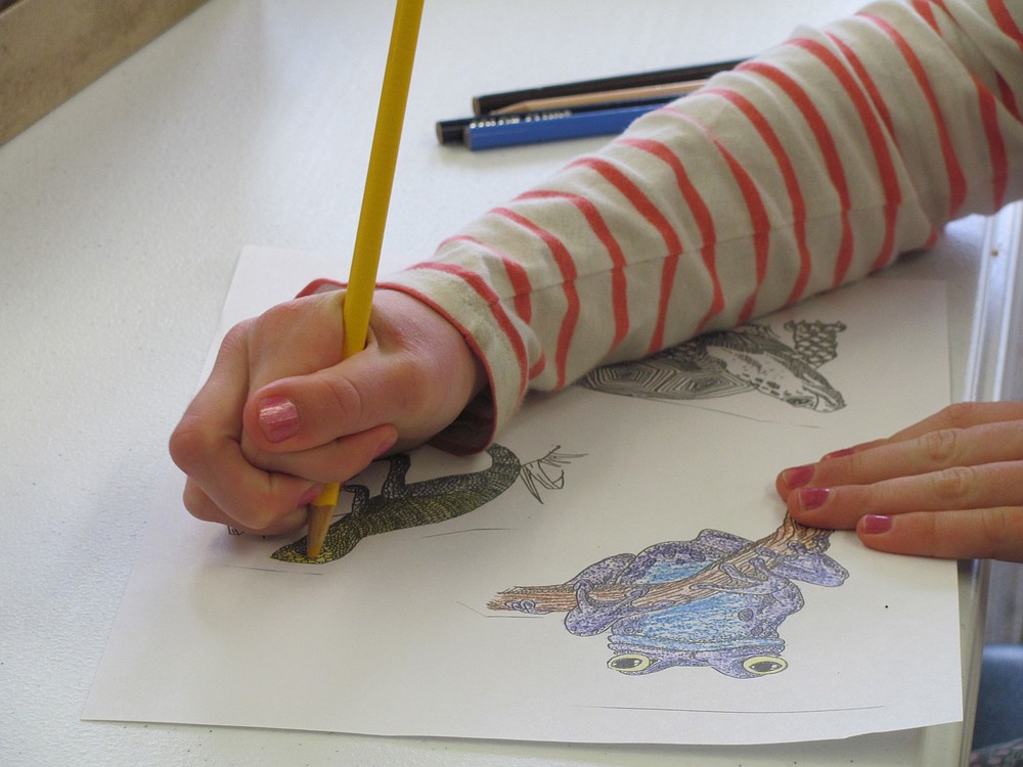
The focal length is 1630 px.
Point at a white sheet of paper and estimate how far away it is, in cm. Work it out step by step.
Position in the image: (606, 505)
Edges: (108, 646), (949, 567)
Size in the image = sqrt((949 - 108)**2 + (646 - 567)**2) = 845 px
Actual size ~ 27.0 cm
Depth = focal length * actual size / size in the image = 1630 * 27.0 / 845 = 52.1 cm
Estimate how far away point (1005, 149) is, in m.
0.653
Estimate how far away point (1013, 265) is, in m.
0.664
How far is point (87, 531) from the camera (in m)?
0.543
